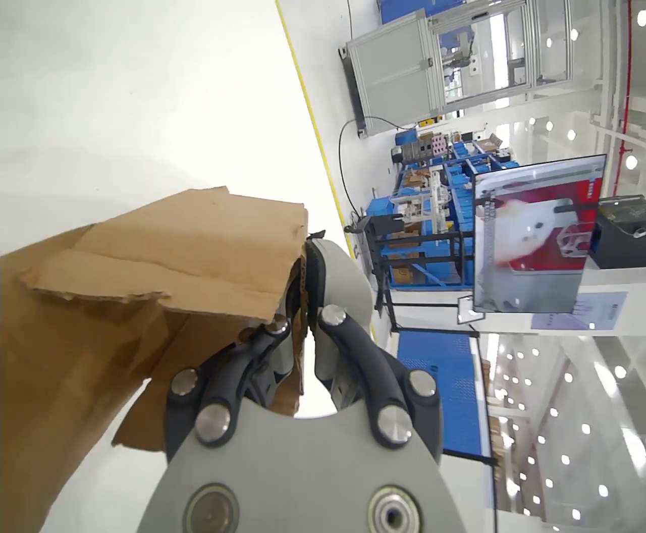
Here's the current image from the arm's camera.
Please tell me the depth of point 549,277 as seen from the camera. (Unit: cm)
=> 203.5 cm.
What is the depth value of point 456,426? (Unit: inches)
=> 97.3 in.
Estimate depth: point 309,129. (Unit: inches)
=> 68.0 in.
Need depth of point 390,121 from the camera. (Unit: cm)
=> 274.8 cm.
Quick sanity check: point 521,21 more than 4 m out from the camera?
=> Nope.
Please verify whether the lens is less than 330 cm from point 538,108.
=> Nope.
